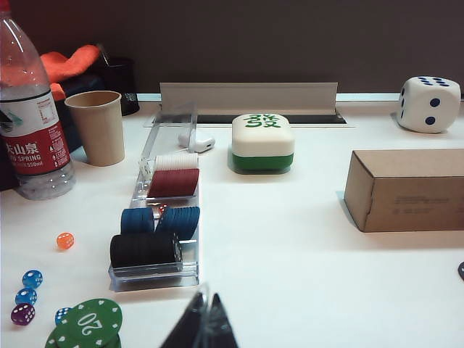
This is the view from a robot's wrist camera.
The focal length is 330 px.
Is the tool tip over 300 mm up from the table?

no

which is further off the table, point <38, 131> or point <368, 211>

point <38, 131>

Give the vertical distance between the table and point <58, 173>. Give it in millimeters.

31 mm

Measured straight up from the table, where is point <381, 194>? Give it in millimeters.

47 mm

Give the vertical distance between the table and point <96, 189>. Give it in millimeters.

0 mm

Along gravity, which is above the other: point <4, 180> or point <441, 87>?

point <441, 87>

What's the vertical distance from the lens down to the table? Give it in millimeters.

231 mm

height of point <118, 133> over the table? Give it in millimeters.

45 mm

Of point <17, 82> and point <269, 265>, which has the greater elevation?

point <17, 82>

